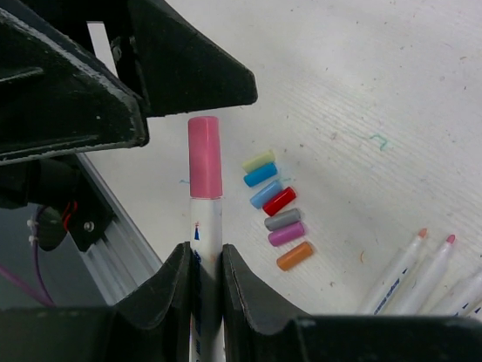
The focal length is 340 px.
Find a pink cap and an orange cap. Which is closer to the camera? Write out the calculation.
Pink cap: at (206, 174), depth ≈ 12.5 cm
Orange cap: at (302, 250), depth ≈ 28.6 cm
Compare the depths: 12.5 < 28.6
Answer: pink cap
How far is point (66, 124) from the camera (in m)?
0.101
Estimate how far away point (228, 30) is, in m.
0.384
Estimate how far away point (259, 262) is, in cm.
31.4
